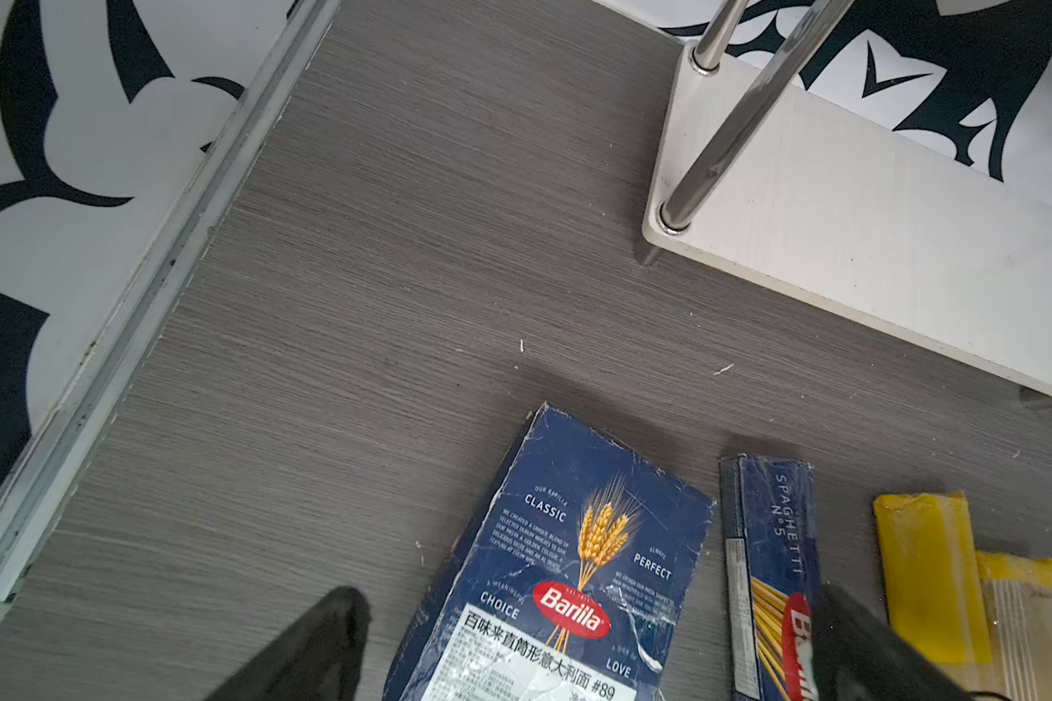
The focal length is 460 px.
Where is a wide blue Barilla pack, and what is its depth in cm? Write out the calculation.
Position in the image: (549, 602)
Edges: (440, 572), (662, 670)
Size in the image = √((662 - 440)² + (670 - 572)²) = 243 px
Physical size ≈ 14.4 cm
Distance from the camera = focal length · physical size / size in the image = 460 · 14.4 / 243 = 27.3 cm
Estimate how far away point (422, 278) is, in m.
0.379
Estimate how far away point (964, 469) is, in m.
0.460
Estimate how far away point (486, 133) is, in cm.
42.7
